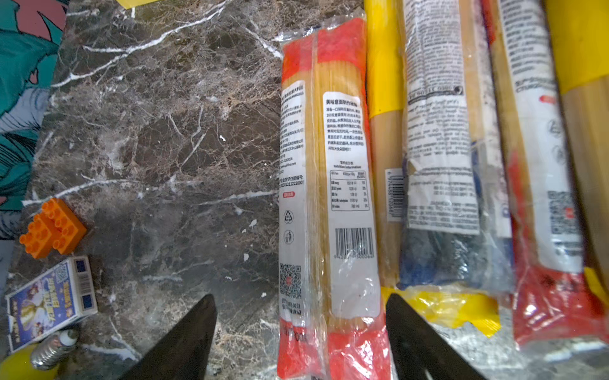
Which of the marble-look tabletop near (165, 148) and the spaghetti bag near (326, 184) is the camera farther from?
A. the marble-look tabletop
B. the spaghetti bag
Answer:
A. the marble-look tabletop
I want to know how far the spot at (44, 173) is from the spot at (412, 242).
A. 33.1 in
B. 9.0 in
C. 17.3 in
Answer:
C. 17.3 in
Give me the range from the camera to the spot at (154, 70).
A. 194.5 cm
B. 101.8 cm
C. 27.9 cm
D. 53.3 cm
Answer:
C. 27.9 cm
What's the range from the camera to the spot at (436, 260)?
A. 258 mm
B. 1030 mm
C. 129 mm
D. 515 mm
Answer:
C. 129 mm
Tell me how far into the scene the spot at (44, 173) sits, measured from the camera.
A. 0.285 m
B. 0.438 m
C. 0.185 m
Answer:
A. 0.285 m
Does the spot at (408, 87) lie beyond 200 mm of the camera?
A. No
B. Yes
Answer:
A. No
